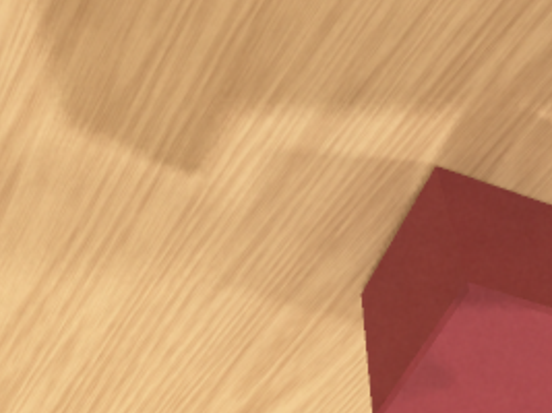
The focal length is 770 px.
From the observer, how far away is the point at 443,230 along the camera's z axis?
0.511ft

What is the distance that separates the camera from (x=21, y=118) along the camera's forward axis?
0.17 m

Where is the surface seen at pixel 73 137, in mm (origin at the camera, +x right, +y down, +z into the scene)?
(-45, -15, 171)

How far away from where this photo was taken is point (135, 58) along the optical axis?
0.16m

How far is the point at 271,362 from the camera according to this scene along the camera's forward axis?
0.692 feet

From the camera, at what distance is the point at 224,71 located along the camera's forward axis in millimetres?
160

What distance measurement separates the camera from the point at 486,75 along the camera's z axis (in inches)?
6.26

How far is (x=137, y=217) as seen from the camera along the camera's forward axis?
183mm

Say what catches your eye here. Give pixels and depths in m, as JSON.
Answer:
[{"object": "block", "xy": [495, 319], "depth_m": 0.143}]

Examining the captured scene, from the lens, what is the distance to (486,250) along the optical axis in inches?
5.90
